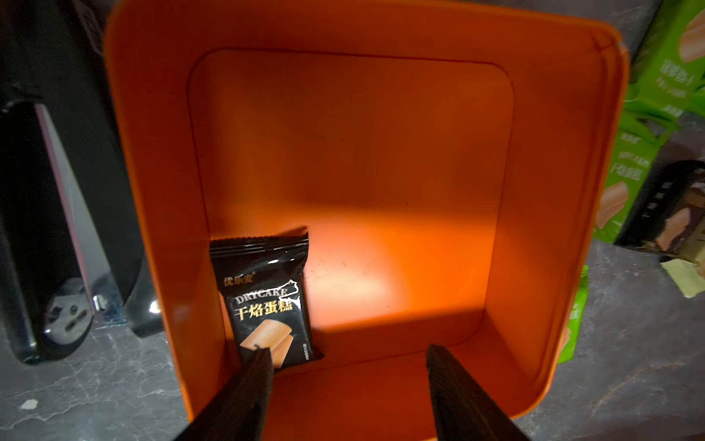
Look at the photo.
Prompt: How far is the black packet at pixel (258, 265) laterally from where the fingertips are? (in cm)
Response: left 5 centimetres

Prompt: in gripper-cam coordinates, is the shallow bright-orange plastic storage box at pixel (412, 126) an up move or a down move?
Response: up

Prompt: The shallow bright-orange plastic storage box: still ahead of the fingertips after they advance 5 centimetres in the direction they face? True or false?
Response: true

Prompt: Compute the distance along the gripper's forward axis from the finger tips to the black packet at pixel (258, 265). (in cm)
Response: approx. 5 centimetres

